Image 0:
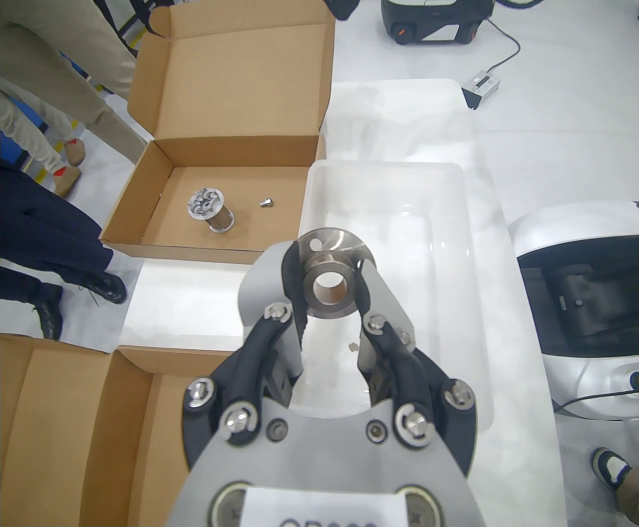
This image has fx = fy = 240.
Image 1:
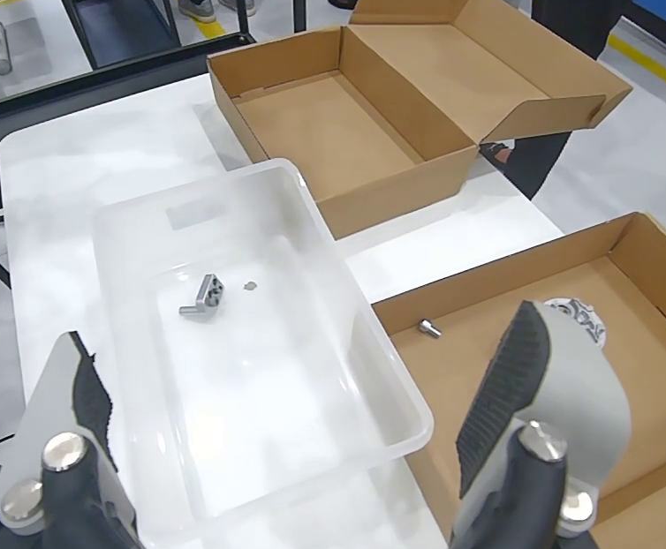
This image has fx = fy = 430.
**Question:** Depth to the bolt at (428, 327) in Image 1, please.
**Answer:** 42.5 centimeters.

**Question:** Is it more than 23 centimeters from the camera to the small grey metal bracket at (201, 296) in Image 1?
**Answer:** Yes.

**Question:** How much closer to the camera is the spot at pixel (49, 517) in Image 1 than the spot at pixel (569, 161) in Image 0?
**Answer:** 97.3 centimeters.

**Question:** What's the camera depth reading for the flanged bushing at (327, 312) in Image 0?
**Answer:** 13.8 centimeters.

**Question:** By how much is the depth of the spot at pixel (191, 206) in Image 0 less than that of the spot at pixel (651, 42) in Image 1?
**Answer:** 169.2 centimeters.

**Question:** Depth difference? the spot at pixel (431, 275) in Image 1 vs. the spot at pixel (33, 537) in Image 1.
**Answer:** 40.2 centimeters.

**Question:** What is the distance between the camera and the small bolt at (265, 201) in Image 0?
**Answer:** 41.6 centimeters.

